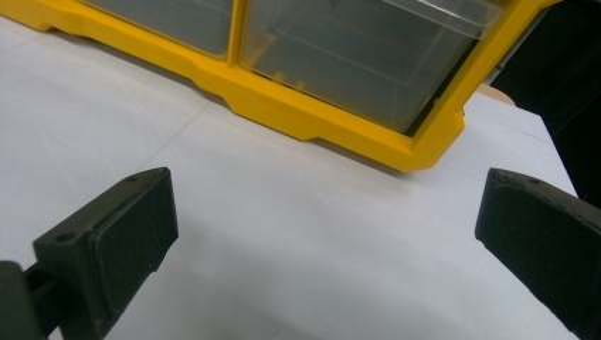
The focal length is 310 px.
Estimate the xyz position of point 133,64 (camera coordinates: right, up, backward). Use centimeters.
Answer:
(-11.3, 7.1, -20.8)

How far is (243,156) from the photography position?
0.584ft

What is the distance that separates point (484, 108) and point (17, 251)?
0.353m

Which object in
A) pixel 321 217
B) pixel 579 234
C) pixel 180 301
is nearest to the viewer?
pixel 579 234

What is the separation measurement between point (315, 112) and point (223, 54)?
6.6 centimetres

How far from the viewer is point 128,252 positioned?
68 millimetres

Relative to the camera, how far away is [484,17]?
0.430ft

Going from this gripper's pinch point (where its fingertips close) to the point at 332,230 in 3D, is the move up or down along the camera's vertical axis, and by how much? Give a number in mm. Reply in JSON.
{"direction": "down", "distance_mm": 25}

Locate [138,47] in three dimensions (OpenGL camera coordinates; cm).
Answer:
(-10.1, 7.7, -19.2)

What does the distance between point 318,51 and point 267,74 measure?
0.035m

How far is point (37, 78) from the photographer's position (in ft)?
0.582

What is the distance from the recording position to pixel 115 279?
63 millimetres

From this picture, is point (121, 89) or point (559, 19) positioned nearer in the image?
point (121, 89)

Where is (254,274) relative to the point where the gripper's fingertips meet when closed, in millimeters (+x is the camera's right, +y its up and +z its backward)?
(-29, -39, -22)

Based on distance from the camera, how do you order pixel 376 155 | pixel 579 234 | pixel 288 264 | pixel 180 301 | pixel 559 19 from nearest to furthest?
pixel 579 234 → pixel 180 301 → pixel 288 264 → pixel 376 155 → pixel 559 19

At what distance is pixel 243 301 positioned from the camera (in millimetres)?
125

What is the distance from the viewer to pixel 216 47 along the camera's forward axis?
184 millimetres

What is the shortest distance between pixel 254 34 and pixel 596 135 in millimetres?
1061

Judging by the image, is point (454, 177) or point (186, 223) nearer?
point (186, 223)

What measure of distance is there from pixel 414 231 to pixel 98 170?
0.167m

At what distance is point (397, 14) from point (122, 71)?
0.562 ft

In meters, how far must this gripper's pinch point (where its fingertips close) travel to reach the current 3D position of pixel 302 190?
0.060

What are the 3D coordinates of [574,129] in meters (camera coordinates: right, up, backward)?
(0.801, 0.117, -0.891)

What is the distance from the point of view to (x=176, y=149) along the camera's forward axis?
16.9 cm

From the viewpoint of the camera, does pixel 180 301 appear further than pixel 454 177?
No

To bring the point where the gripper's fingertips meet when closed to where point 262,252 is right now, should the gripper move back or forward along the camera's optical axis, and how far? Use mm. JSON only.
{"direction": "forward", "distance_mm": 29}

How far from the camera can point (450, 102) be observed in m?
0.154
